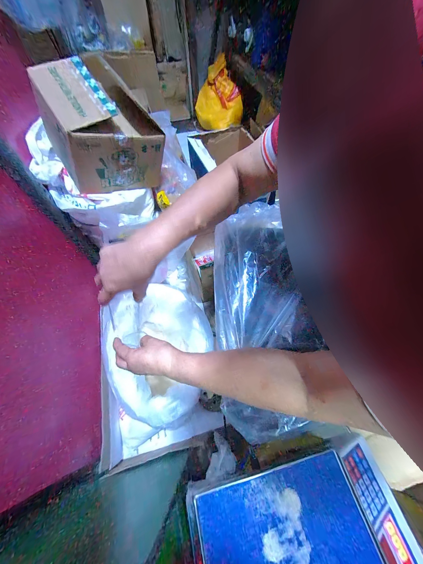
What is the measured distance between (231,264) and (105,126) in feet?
1.39

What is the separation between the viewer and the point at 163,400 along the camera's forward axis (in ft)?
1.79

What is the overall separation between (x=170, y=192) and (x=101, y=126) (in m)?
0.27

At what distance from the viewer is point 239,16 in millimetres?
1170

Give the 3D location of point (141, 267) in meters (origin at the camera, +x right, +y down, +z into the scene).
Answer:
(-0.104, -0.021, 0.288)

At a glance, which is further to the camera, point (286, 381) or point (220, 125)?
point (220, 125)

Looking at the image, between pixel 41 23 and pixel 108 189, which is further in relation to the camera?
pixel 108 189

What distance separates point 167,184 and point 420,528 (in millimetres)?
1096

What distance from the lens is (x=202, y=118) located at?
4.850 feet

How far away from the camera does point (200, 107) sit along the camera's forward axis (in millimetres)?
1433

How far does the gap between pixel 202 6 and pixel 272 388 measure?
171.2 cm

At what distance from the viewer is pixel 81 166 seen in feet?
1.57

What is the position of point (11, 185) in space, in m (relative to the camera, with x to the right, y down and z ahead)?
(-0.498, -0.241, 0.481)

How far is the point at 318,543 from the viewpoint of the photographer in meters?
0.26

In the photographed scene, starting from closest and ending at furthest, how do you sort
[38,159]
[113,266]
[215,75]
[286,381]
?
1. [286,381]
2. [113,266]
3. [38,159]
4. [215,75]

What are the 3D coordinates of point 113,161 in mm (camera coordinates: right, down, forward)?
(-257, -317, 507)

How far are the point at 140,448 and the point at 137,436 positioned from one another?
0.07 meters

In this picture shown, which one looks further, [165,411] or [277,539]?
[165,411]

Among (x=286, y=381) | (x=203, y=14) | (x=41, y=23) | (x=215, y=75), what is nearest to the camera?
(x=286, y=381)

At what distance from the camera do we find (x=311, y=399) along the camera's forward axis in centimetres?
22.3

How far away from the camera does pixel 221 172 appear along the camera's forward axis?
0.31 meters

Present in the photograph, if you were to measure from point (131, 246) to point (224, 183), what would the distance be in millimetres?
172

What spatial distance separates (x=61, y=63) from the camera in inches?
17.96
